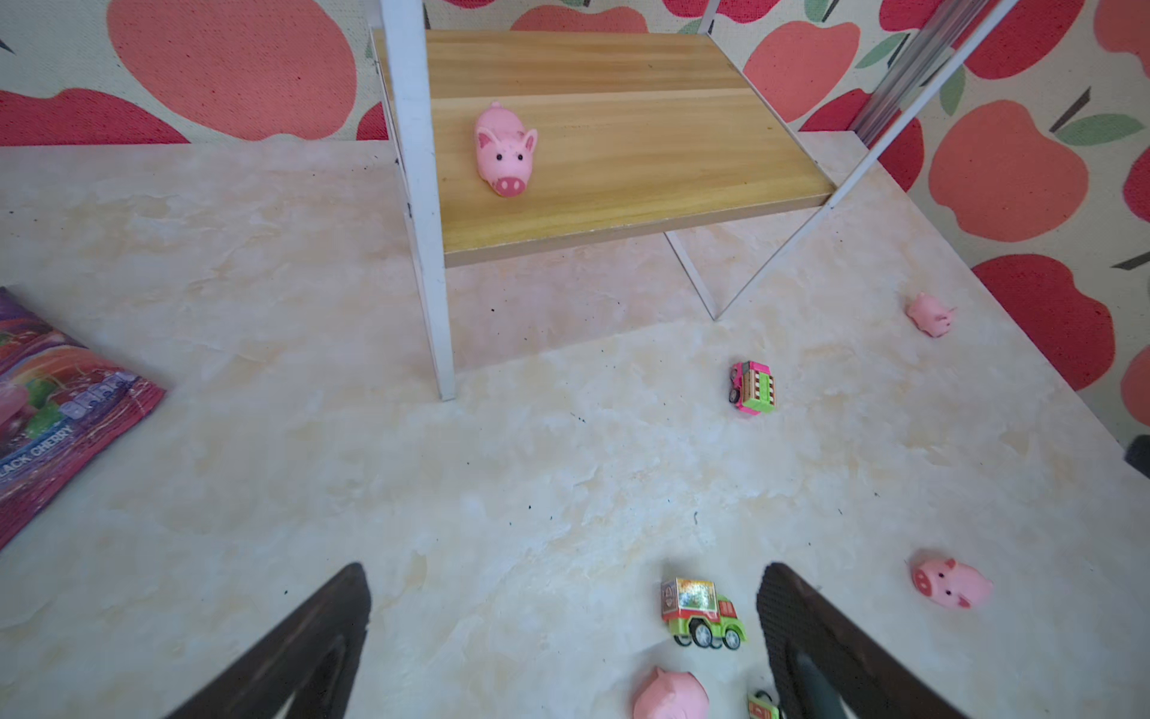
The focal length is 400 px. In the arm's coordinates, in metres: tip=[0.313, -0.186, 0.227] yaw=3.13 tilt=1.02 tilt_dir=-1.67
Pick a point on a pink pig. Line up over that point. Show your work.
Pink pig: pixel (505, 143)
Going straight down, the gripper lands at: (515, 602)
Gap right in the picture ≈ -0.026 m
Gap up in the picture ≈ 0.192 m
Picture right, in the arm's axes = (cos(yaw), sin(yaw)) = (cos(3.13), sin(3.13)) = (-1.000, 0.012)
Picture up, in the arm's axes = (-sin(yaw), cos(yaw)) = (-0.012, -1.000)
Move = gap right × picture right + gap up × picture up = -0.026 × (-1.000, 0.012) + 0.192 × (-0.012, -1.000) = (0.024, -0.192) m
New position = tip + move = (0.313, -0.186) + (0.024, -0.192) = (0.337, -0.378) m
Length of the move = √(0.024² + (-0.192)²) = 0.193 m
Lined up before moving (within 0.02 m)? 0.193 ≥ 0.02, so no
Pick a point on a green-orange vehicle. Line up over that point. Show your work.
Green-orange vehicle: pixel (701, 618)
Going straight down, the gripper lands at: (515, 602)
Gap right in the picture ≈ 0.123 m
Gap up in the picture ≈ -0.009 m
Picture right, in the arm's axes = (cos(yaw), sin(yaw)) = (cos(3.13), sin(3.13)) = (-1.000, 0.012)
Picture up, in the arm's axes = (-sin(yaw), cos(yaw)) = (-0.012, -1.000)
Move = gap right × picture right + gap up × picture up = 0.123 × (-1.000, 0.012) + (-0.009) × (-0.012, -1.000) = (-0.123, 0.010) m
New position = tip + move = (0.313, -0.186) + (-0.123, 0.010) = (0.190, -0.176) m
Length of the move = √((-0.123)² + 0.010²) = 0.123 m
Lined up before moving (within 0.02 m)? 0.123 ≥ 0.02, so no
